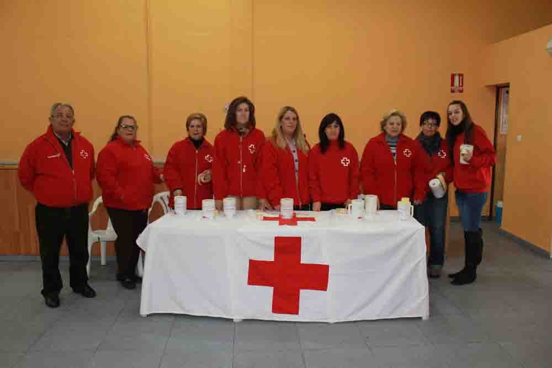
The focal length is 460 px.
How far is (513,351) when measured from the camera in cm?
231

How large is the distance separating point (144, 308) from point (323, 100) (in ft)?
11.1

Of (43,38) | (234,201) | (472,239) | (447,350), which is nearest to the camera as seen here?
(447,350)

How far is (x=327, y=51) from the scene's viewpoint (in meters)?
5.25

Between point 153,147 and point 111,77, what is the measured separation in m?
0.89

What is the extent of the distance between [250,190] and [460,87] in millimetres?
3444

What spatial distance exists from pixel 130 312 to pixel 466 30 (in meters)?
4.74

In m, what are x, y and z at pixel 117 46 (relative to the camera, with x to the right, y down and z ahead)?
(-1.74, -1.52, 5.09)

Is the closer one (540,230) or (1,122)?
(540,230)

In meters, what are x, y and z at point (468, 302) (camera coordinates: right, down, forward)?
(1.24, 0.77, 2.98)

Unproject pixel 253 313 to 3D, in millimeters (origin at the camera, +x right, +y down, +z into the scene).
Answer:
(-126, 732, 2602)

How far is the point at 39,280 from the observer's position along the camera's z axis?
3451mm

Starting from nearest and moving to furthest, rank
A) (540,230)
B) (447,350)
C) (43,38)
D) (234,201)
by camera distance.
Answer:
(447,350), (234,201), (540,230), (43,38)

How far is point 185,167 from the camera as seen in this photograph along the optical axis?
329 cm

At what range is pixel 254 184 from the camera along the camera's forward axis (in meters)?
3.14

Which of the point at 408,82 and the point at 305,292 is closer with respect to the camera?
the point at 305,292

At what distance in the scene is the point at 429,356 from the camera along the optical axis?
2.25 m

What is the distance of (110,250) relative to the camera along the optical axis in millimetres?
3959

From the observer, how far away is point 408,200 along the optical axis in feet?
9.09

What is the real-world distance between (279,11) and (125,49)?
5.78 feet

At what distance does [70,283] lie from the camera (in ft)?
10.2

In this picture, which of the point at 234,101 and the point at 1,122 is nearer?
the point at 234,101

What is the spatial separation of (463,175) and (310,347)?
1667 mm
